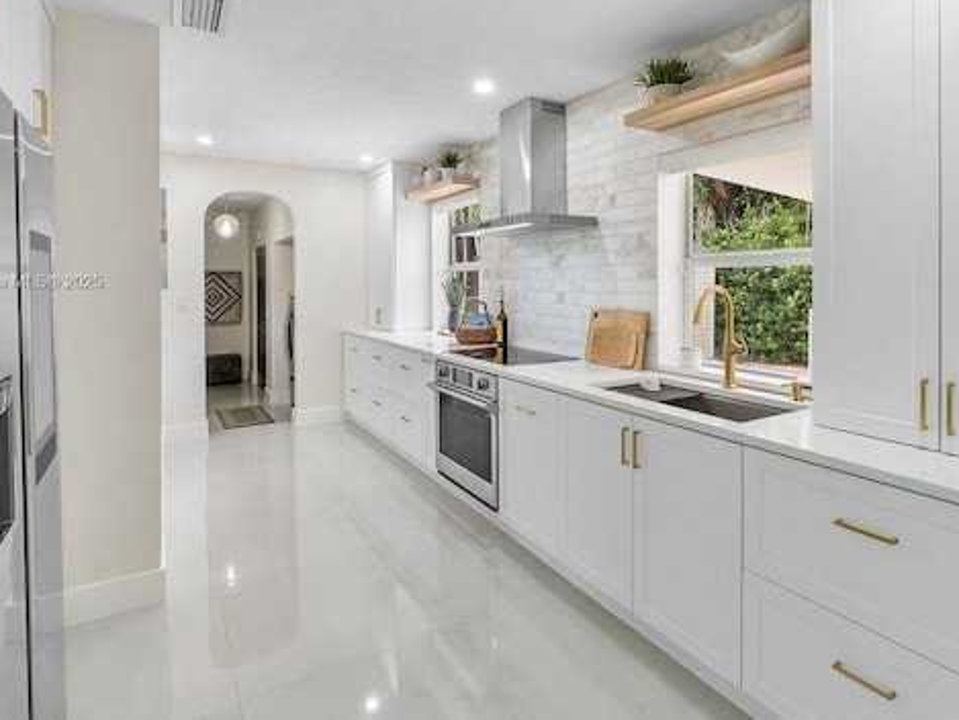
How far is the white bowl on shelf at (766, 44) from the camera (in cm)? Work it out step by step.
Endpoints: (727, 65), (808, 27)
Actual size ~ 32.9 cm
Apparent size = sqrt((808 - 727)**2 + (65 - 27)**2) = 89 px
Focal length ~ 590 px
Distance = focal length * actual size / apparent size = 590 * 32.9 / 89 = 218.1 cm
